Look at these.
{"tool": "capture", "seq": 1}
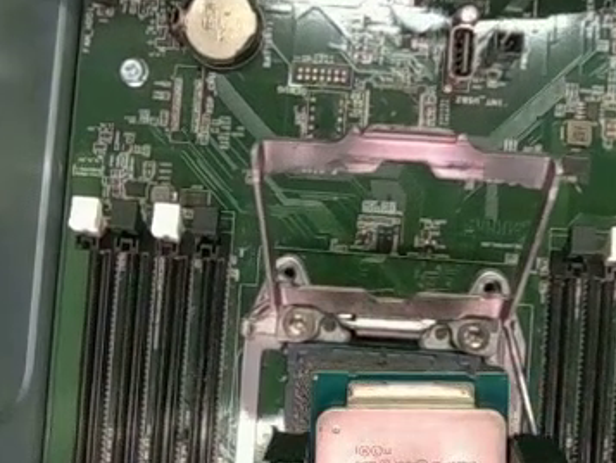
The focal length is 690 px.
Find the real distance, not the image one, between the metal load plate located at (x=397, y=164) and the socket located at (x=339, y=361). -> approximately 5.9 cm
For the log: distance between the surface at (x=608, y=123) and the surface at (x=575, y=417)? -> approximately 8.1 cm
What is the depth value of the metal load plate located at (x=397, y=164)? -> approximately 18.8 cm
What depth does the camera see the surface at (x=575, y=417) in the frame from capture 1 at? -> approximately 18.1 cm
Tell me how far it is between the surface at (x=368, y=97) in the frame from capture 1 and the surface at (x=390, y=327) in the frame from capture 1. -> approximately 6.3 cm
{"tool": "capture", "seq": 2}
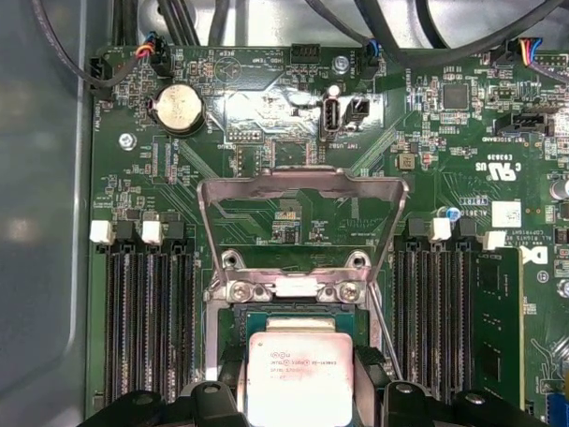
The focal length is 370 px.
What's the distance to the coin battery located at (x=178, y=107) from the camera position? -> approximately 15.9 cm
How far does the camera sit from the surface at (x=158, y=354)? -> approximately 15.8 cm
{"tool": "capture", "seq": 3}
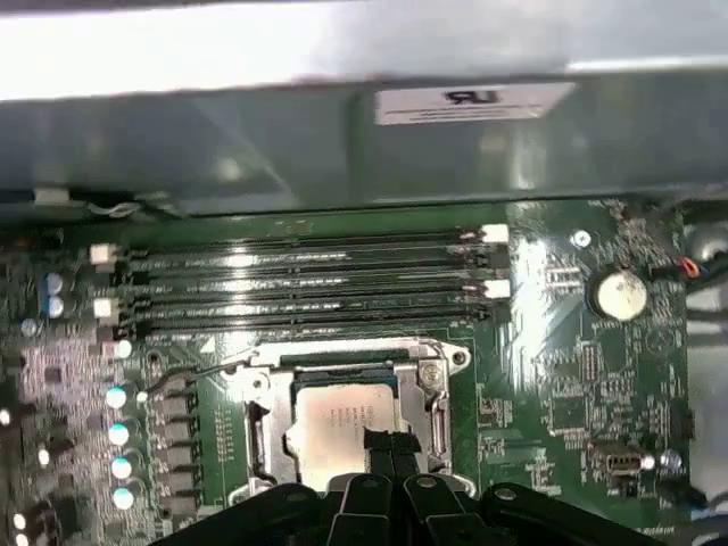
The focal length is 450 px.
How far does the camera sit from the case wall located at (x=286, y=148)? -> approximately 9.8 cm
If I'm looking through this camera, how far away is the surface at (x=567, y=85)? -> approximately 6.8 cm
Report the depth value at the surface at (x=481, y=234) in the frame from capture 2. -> approximately 16.5 cm
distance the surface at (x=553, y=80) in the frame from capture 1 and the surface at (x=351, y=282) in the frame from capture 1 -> approximately 7.9 cm
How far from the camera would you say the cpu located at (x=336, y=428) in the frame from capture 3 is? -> approximately 18.1 cm
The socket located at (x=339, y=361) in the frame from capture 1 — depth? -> approximately 16.0 cm
